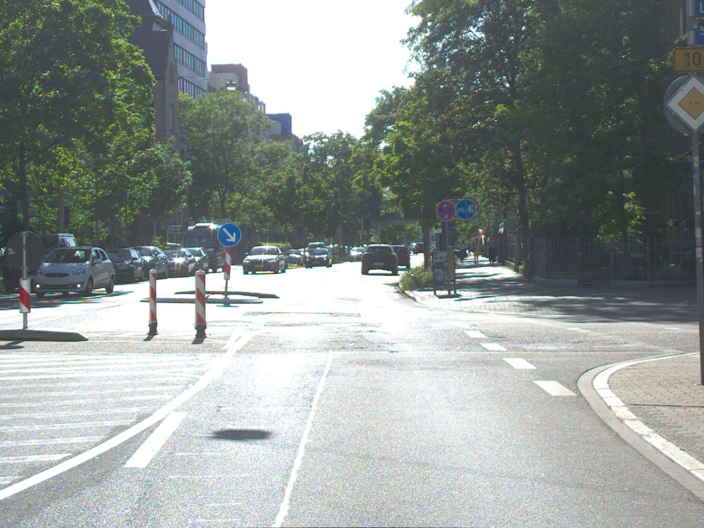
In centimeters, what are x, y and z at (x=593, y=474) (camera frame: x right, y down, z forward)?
(157, 136, 982)

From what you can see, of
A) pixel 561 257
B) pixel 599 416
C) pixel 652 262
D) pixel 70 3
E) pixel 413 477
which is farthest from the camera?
pixel 70 3

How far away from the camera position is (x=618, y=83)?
46979 mm

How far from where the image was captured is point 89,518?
811cm

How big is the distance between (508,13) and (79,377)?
3897 cm

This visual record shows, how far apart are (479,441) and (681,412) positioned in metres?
2.61

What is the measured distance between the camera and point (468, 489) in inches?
359

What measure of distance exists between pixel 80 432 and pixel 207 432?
970mm

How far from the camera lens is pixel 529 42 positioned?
186 ft

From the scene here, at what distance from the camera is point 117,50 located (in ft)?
169

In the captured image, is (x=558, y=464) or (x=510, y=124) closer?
(x=558, y=464)

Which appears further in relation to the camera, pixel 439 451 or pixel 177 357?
pixel 177 357

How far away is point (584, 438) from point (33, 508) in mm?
4870

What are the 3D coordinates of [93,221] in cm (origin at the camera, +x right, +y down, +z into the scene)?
(-1357, -219, 7908)

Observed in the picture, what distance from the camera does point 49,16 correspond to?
174 ft

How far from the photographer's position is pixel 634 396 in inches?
567

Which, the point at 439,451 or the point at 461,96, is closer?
the point at 439,451

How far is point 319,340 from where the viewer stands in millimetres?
21940

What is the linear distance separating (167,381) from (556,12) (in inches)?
1549

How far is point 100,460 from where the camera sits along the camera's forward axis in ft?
33.4

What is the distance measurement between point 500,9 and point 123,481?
45539 mm

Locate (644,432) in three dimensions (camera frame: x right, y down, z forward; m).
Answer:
(2.32, 1.33, 11.96)

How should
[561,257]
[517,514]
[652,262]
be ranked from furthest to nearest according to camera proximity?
[652,262] → [561,257] → [517,514]
